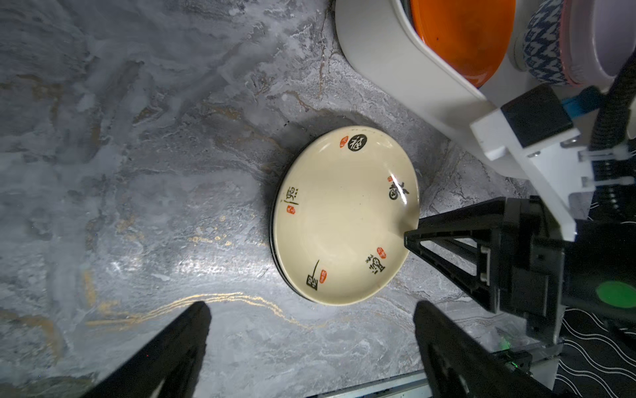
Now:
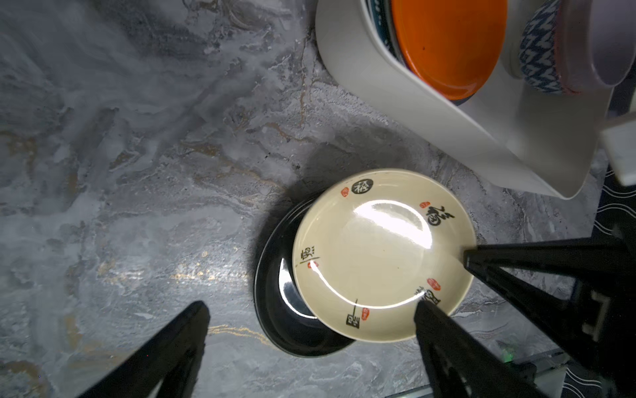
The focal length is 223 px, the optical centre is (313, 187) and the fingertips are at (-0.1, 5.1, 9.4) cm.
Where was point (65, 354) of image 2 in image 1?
[81, 311]
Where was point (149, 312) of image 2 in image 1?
[166, 274]
